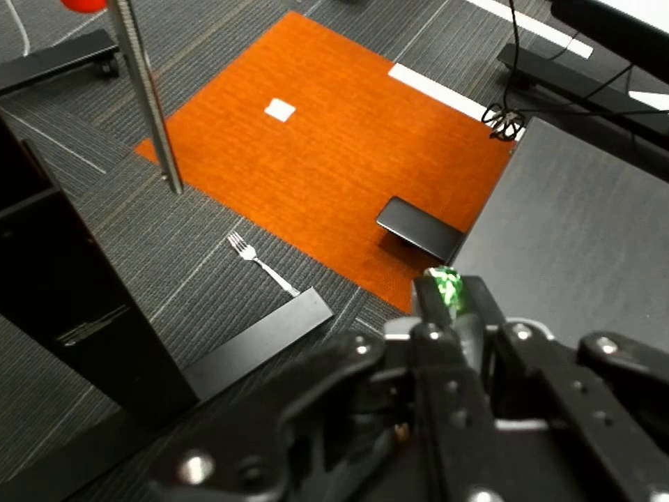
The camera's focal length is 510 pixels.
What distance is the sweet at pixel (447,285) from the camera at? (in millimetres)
162 mm.
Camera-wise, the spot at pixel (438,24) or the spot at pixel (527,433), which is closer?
The spot at pixel (527,433).
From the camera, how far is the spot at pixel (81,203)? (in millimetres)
1069 mm.
